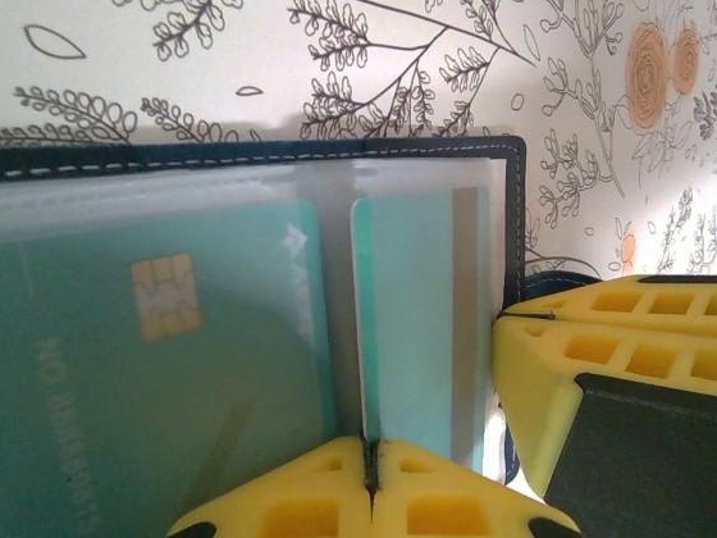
Q1. Estimate the distance from the camera to pixel (x=153, y=513).
A1. 2.8 inches

Q2. Looking at this photo, what's the depth of pixel (x=525, y=341)?
A2. 4.5 inches

Q3. How far from the camera would you say pixel (x=553, y=386) is?
A3. 3.9 inches

Q4. what depth is pixel (x=649, y=130) at
A4. 7.8 inches

Q5. Is it pixel (x=94, y=36) or pixel (x=429, y=191) that's closer to the camera?
A5. Pixel (x=94, y=36)

